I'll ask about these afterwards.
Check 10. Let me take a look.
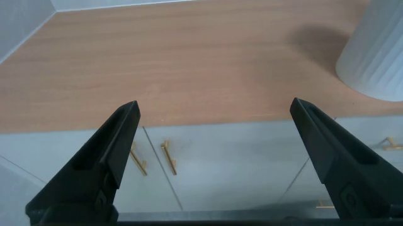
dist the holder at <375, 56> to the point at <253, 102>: 22.4 cm
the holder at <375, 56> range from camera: 36.3 cm
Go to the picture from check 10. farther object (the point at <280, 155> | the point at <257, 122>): the point at <280, 155>
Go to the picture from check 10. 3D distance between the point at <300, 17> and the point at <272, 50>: 23.4 cm
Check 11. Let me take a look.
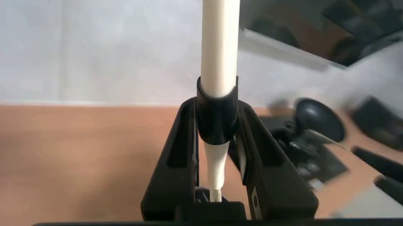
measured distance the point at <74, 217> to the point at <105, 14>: 46.5 cm
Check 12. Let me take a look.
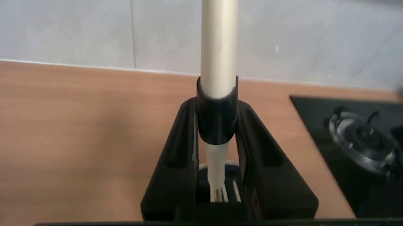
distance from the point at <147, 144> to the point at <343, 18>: 59.5 cm
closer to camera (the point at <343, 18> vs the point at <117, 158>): the point at <117, 158>
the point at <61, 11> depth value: 50.3 cm
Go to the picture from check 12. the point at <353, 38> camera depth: 56.7 cm
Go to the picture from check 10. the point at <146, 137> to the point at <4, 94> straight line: 36.6 cm
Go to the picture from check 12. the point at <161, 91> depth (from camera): 60.1 cm
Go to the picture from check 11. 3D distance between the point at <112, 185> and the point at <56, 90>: 33.8 cm
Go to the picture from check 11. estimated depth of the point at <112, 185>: 49.8 cm
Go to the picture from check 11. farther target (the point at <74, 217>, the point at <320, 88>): the point at <320, 88>
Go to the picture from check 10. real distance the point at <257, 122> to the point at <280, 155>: 20.7 cm
